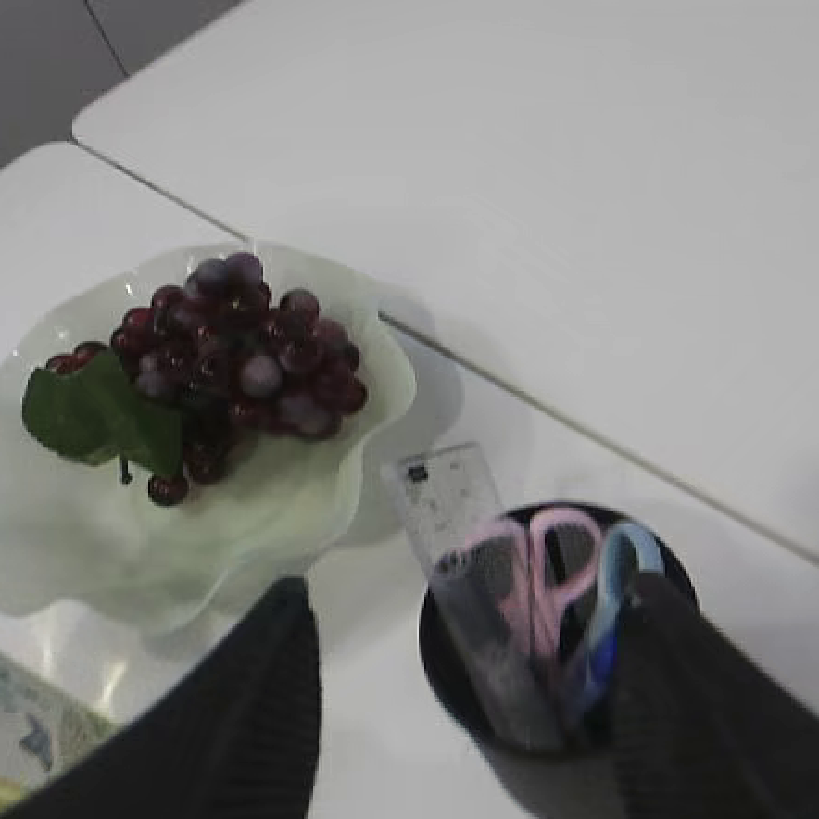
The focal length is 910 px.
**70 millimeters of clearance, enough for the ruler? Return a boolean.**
True

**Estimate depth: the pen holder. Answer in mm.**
268

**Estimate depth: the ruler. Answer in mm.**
256

